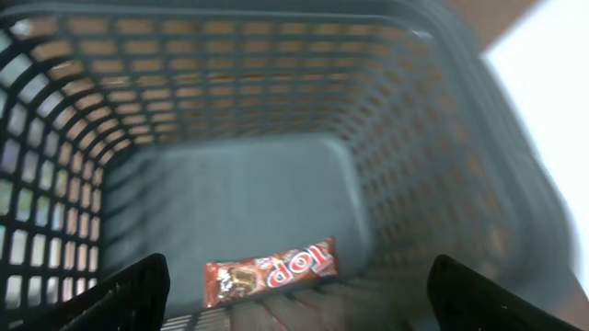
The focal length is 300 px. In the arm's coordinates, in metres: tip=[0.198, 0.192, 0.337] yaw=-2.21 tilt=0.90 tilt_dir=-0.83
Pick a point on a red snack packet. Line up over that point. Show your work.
Red snack packet: pixel (237, 279)
Where the gripper would land: (237, 292)
Error right in the picture ≈ -0.001 m
Error up in the picture ≈ 0.014 m
Picture right, in the arm's axes = (cos(yaw), sin(yaw)) = (cos(-2.21), sin(-2.21)) = (-0.597, -0.803)
Picture up, in the arm's axes = (-sin(yaw), cos(yaw)) = (0.803, -0.597)
Move = error right × picture right + error up × picture up = -0.001 × (-0.597, -0.803) + 0.014 × (0.803, -0.597) = (0.012, -0.008) m
Goal = tip + move = (0.198, 0.192) + (0.012, -0.008) = (0.210, 0.184) m
Distance to move = √(0.012² + (-0.008)²) = 0.014 m
Already lined up (within 0.02 m)? 0.014 < 0.02, so yes
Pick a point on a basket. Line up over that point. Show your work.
Basket: pixel (230, 130)
Where the gripper would land: (237, 292)
Error right in the picture ≈ -0.029 m
Error up in the picture ≈ 0.212 m
Picture right, in the arm's axes = (cos(yaw), sin(yaw)) = (cos(-2.21), sin(-2.21)) = (-0.597, -0.803)
Picture up, in the arm's axes = (-sin(yaw), cos(yaw)) = (0.803, -0.597)
Move = error right × picture right + error up × picture up = -0.029 × (-0.597, -0.803) + 0.212 × (0.803, -0.597) = (0.188, -0.103) m
Goal = tip + move = (0.198, 0.192) + (0.188, -0.103) = (0.386, 0.089) m
Distance to move = √(0.188² + (-0.103)²) = 0.214 m
Already lined up (within 0.02 m)? 0.214 ≥ 0.02, so no
